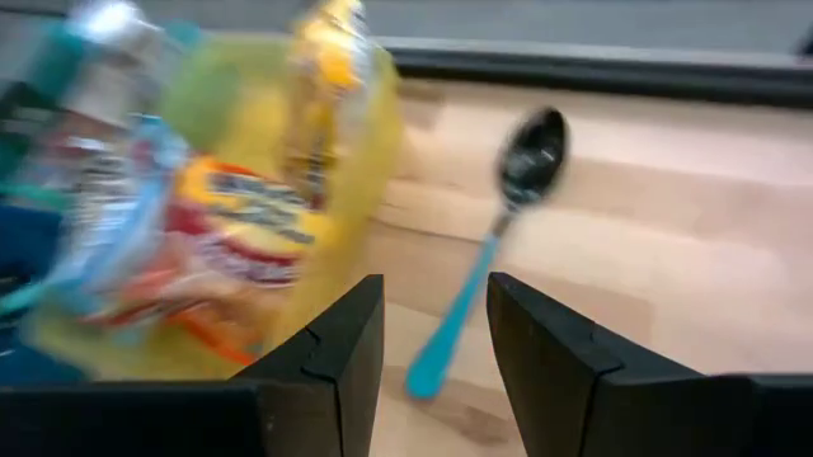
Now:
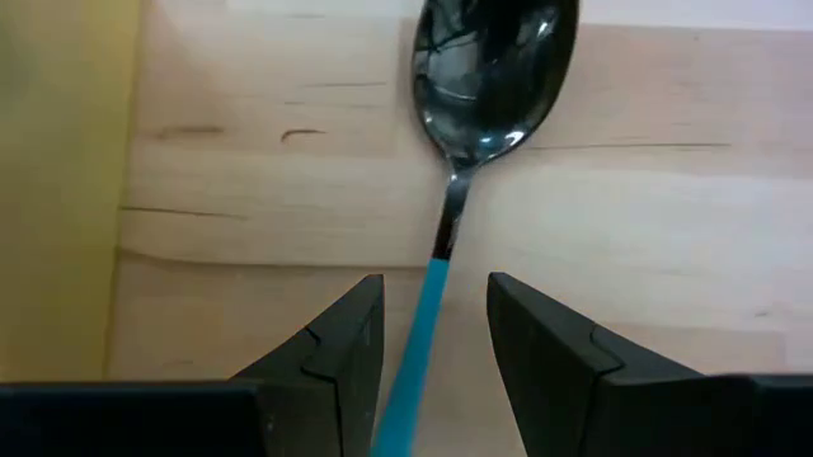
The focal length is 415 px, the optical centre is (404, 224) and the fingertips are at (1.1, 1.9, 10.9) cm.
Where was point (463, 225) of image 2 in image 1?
[509, 228]
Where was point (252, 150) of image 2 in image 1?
[429, 188]
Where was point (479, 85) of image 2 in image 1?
[523, 174]
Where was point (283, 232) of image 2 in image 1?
[432, 220]
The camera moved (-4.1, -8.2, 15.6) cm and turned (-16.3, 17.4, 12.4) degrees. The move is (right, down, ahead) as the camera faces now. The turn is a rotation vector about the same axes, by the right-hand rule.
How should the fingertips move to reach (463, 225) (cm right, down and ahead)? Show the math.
Match in image 1: (509, 228)
Lens distortion: small
Without the rotation = (509, 228) rotated by (16.3, -17.4, -12.4) degrees = (368, 99)
Disparity in y = 99 − 225 = -126 px
Pixels from centre = 99 − 224 = -125 px
Depth = (focal length × move down − pixels from centre × move ahead) / disparity = (415 × (-8.2) − (-125) × 15.6) / (-126) = (-3403 − (-1950)) / (-126) = -1453 / (-126) = 11.5 cm
Right of the camera = (x − centre x) × depth / focal length = (463 − 404) × 11.5 / 415 = 1.6 cm
Down from the camera = (y − centre y) × depth / focal length = (225 − 224) × 11.5 / 415 = 0.0 cm
From the fingertips = (right, down, depth) − fingertips = (1.6, 0.0, 11.5) − (1.1, 1.9, 10.9) = (0.5, -1.9, 0.6) cm
Between the fingers? maybe
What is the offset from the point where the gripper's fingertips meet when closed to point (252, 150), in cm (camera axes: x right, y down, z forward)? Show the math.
Match in image 1: (429, 188)
Lens distortion: small
Without the rotation = (429, 188) rotated by (16.3, -17.4, -12.4) degrees = (275, 69)
Disparity in y = 69 − 150 = -81 px
Pixels from centre = 69 − 224 = -155 px
Depth = (focal length × move down − pixels from centre × move ahead) / disparity = (415 × (-8.2) − (-155) × 15.6) / (-81) = (-3403 − (-2418)) / (-81) = -985 / (-81) = 12.2 cm
Right of the camera = (x − centre x) × depth / focal length = (252 − 404) × 12.2 / 415 = -4.5 cm
Down from the camera = (y − centre y) × depth / focal length = (150 − 224) × 12.2 / 415 = -2.2 cm
From the fingertips = (right, down, depth) − fingertips = (-4.5, -2.2, 12.2) − (1.1, 1.9, 10.9) = (-5.6, -4.1, 1.3) cm
Between the fingers? no
